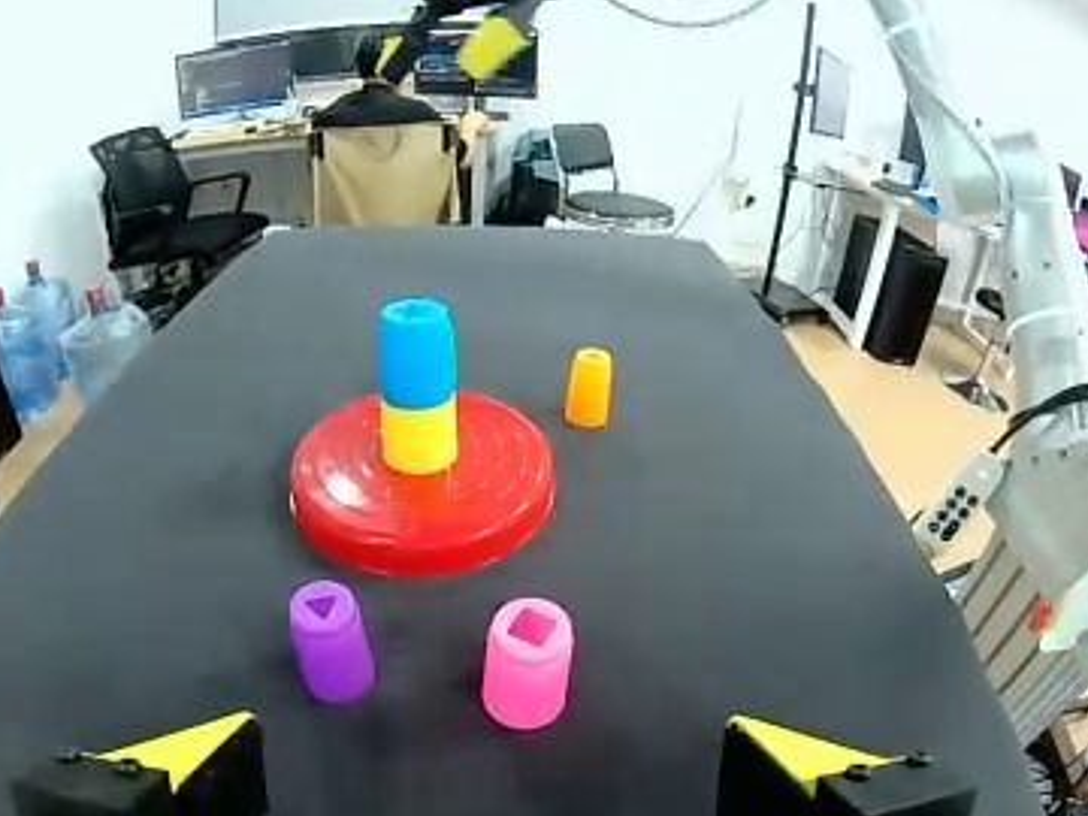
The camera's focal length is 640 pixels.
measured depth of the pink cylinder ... 25.8 cm
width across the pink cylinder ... 3.8 cm
